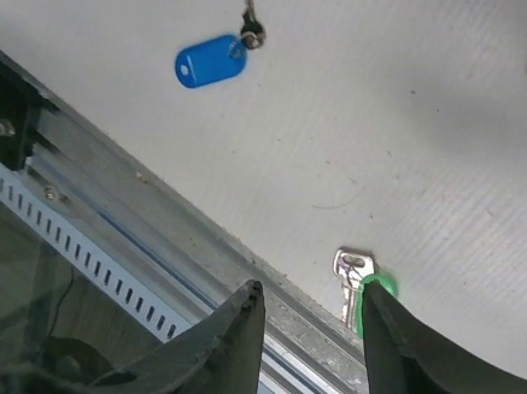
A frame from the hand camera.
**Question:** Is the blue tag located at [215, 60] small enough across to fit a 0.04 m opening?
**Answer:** Yes

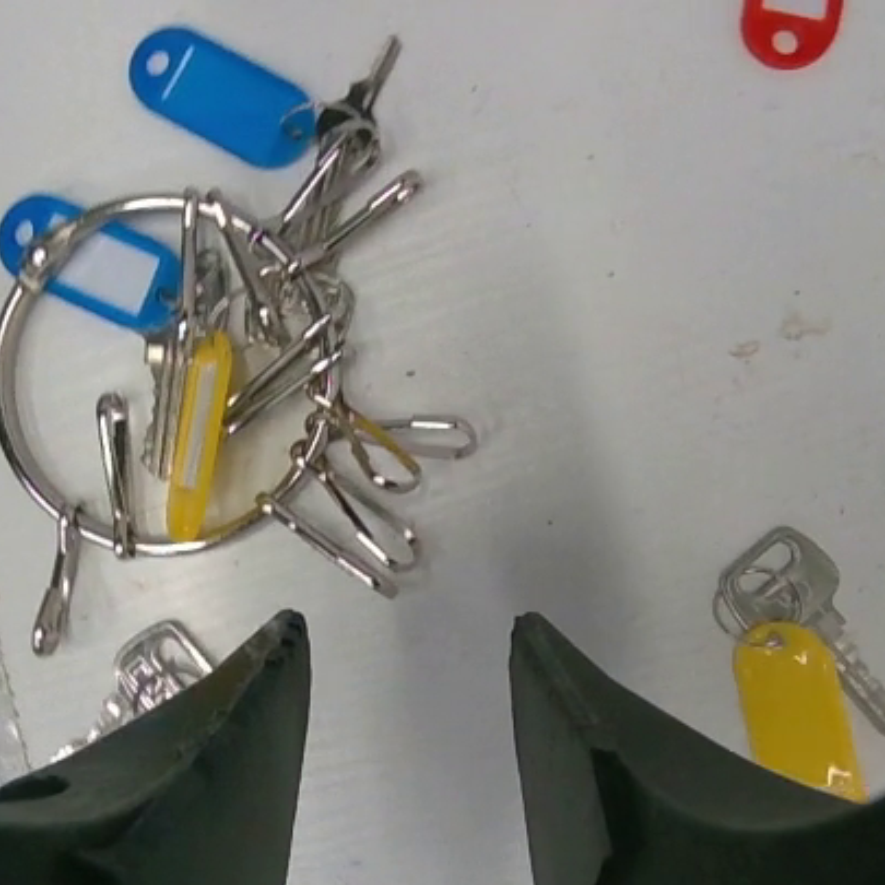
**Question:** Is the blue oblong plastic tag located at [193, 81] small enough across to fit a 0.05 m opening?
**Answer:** Yes

